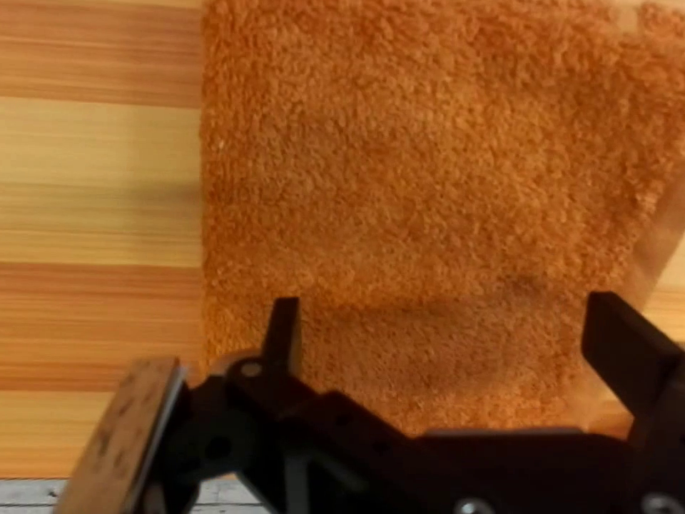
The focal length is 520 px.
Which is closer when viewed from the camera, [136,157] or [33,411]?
[136,157]

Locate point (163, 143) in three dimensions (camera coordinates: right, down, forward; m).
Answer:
(-0.062, -0.039, 0.184)

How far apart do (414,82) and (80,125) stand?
0.113 metres

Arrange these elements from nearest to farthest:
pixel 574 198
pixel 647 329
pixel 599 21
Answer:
pixel 647 329 < pixel 599 21 < pixel 574 198

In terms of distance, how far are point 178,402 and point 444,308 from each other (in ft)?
0.365

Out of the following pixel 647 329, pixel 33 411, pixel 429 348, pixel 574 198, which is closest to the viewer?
pixel 647 329

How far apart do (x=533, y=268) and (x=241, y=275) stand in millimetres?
104

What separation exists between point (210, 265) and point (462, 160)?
93 millimetres

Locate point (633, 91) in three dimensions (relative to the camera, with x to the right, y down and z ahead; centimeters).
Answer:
(9.0, -5.1, 15.9)

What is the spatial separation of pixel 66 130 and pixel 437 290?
0.139 m

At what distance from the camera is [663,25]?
0.517 feet

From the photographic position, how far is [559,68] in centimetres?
15.8

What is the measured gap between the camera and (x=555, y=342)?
195mm

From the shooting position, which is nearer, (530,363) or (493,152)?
(493,152)

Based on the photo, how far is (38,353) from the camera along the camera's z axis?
0.213 metres

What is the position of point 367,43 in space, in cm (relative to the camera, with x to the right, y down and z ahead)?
(0.8, -6.4, 15.7)

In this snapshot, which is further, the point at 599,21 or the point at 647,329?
the point at 599,21

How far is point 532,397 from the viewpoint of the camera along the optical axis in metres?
0.205

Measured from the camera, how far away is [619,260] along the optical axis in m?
0.180

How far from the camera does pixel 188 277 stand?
202 mm

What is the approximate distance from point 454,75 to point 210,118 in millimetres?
77

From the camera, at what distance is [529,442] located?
3.76 inches

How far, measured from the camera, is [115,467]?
8.7cm
